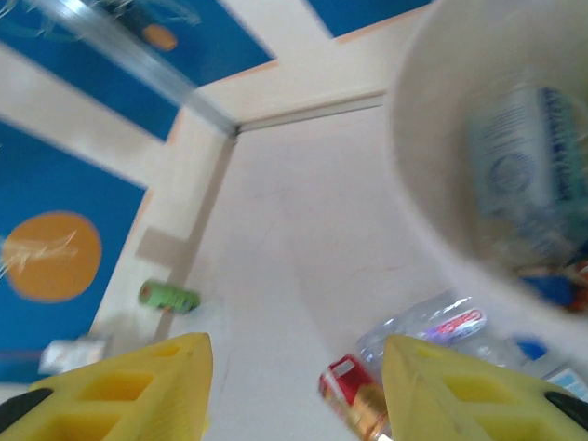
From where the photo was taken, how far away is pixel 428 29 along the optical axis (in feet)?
0.754

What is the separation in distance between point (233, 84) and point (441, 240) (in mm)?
695

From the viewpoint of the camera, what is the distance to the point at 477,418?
5.8 cm

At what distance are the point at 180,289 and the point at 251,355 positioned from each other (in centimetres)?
20.5

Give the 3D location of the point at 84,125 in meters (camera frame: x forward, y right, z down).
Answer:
(0.681, -0.395, -0.180)

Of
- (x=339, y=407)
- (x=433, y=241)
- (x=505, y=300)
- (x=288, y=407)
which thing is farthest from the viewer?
(x=288, y=407)

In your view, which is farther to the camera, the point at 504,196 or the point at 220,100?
the point at 220,100

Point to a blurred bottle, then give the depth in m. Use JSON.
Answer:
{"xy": [526, 161], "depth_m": 0.232}

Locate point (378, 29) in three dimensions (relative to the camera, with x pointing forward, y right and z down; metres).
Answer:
(0.532, 0.123, -0.280)

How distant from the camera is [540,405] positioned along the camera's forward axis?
0.198 feet

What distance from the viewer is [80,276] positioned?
686 mm

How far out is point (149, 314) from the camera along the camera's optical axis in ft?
2.613

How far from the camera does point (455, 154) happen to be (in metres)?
0.278

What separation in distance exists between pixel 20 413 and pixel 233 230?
701mm

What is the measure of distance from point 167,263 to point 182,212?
0.402ft

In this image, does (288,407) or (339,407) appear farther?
(288,407)

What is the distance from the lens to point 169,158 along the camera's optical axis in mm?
820

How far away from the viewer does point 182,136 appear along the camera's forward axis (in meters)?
0.843
